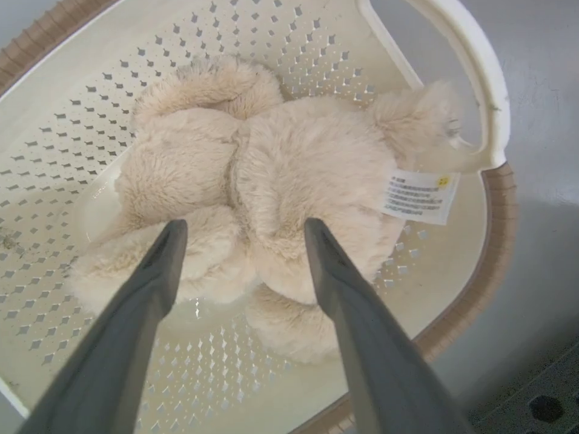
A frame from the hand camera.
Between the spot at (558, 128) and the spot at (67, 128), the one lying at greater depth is the spot at (558, 128).
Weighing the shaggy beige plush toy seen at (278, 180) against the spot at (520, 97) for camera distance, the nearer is the shaggy beige plush toy seen at (278, 180).
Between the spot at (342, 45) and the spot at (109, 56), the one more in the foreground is the spot at (109, 56).
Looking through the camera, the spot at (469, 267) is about 171mm away.
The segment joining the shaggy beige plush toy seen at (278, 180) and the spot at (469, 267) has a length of 113mm.
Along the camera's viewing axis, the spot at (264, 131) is 173mm out.
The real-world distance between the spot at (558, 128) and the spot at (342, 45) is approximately 281mm.
